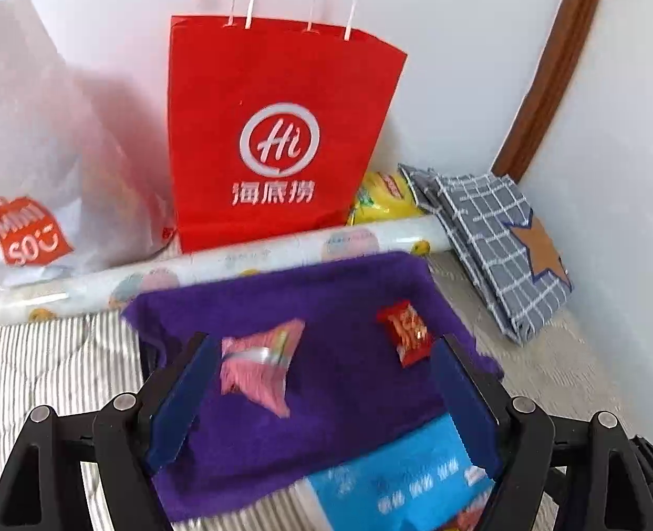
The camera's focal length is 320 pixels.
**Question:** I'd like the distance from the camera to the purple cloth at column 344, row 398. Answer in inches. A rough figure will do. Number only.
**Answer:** 12

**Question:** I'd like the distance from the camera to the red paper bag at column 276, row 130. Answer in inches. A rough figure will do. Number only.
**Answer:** 12

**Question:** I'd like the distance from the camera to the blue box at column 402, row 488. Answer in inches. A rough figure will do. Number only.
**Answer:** 8

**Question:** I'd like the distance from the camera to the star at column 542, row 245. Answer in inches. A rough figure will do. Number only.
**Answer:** 21

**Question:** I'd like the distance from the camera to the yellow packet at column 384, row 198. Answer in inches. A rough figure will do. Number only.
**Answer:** 19

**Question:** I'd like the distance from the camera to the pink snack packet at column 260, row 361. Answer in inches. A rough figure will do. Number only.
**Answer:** 10

